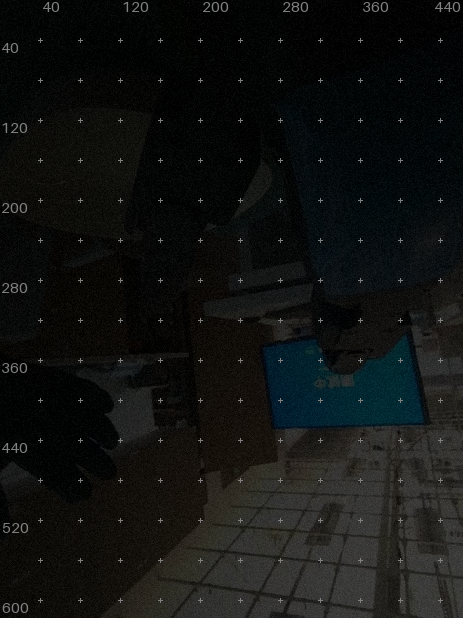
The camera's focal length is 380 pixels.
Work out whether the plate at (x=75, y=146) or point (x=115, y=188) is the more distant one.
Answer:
point (x=115, y=188)
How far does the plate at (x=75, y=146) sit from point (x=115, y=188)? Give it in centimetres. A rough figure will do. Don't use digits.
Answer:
eight centimetres
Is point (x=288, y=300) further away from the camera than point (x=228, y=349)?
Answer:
no
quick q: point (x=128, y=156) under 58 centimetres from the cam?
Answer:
yes
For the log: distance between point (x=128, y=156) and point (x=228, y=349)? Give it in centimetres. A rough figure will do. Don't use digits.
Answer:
two hundred eighty centimetres
